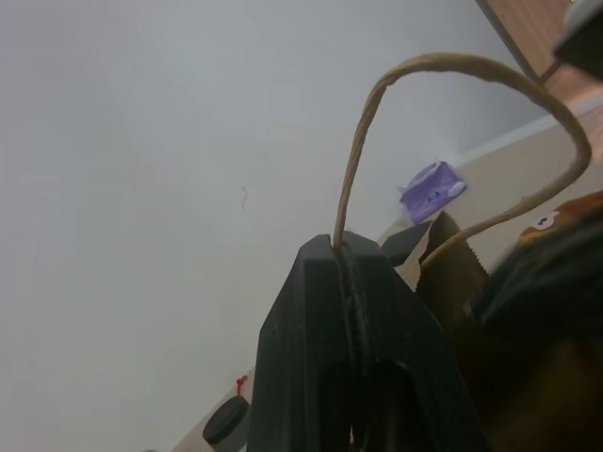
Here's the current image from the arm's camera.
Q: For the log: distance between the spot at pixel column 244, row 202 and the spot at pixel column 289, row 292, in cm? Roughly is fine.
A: That's roughly 65 cm.
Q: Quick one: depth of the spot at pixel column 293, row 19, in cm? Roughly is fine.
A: Roughly 82 cm.
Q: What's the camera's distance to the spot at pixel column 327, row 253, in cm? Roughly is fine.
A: It's 8 cm away.
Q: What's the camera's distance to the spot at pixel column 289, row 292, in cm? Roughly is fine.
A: Looks like 7 cm.
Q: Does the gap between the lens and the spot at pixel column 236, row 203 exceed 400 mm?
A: Yes
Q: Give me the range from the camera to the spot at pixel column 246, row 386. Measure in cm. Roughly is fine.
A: 60 cm from the camera.
